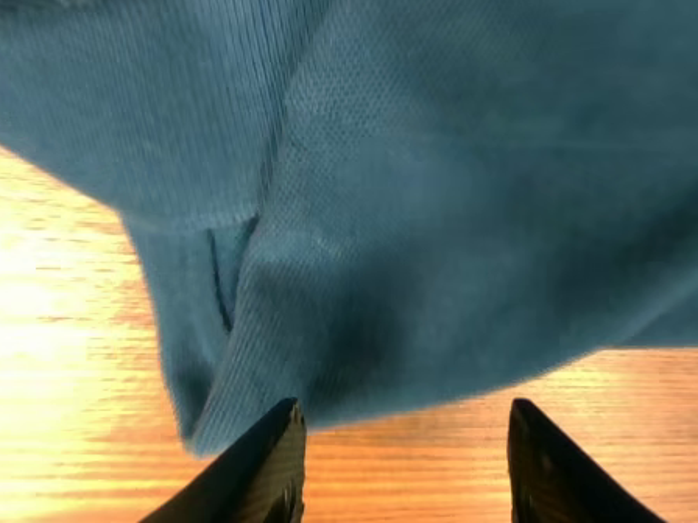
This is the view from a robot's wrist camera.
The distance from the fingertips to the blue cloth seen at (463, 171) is 5.8 cm.
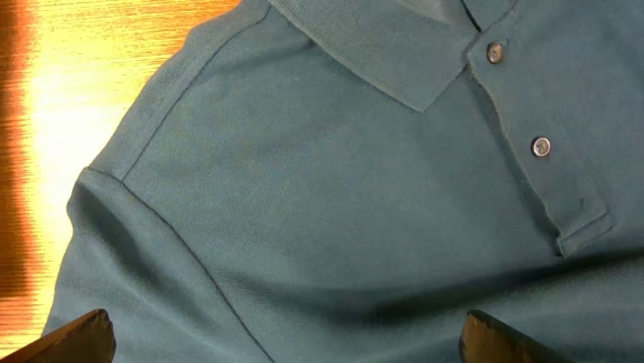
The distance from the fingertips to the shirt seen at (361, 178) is 11.9 cm.
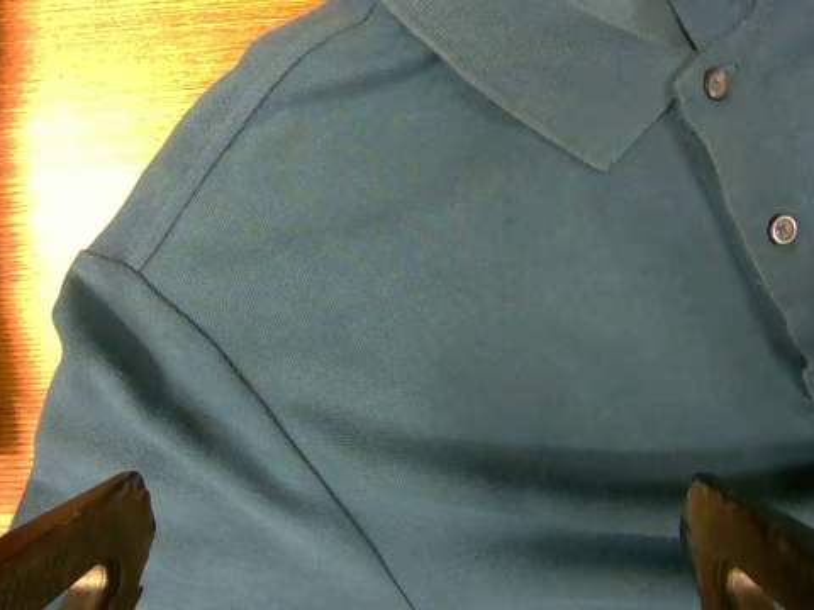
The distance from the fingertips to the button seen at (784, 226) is 19.2 cm.
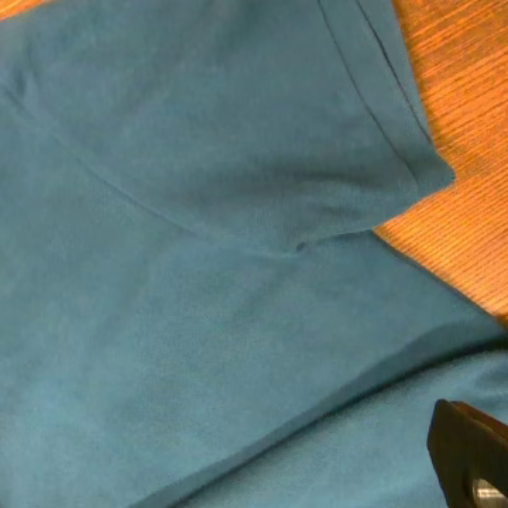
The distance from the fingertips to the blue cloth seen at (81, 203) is 18.3 cm.
